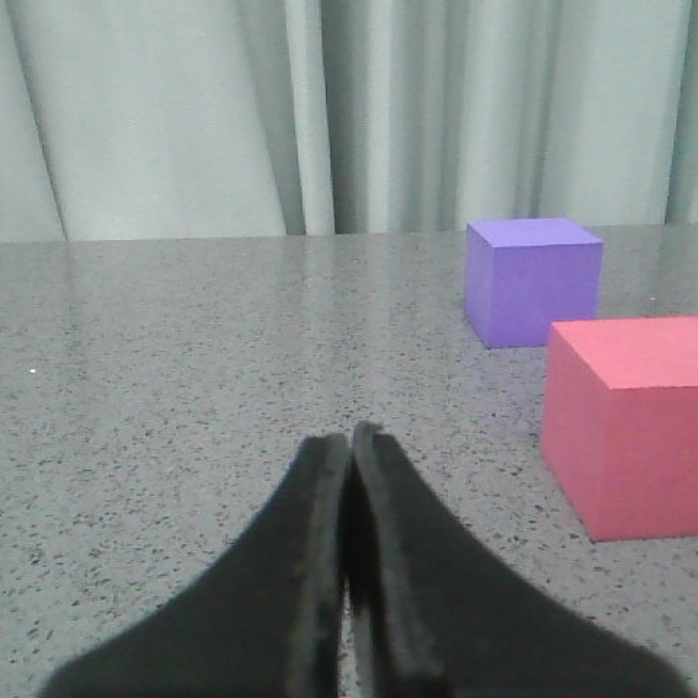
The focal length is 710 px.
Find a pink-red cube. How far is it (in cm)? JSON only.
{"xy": [663, 415], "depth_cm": 23.1}
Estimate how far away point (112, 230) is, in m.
0.65
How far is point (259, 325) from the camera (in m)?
0.44
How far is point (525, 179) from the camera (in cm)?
68.0
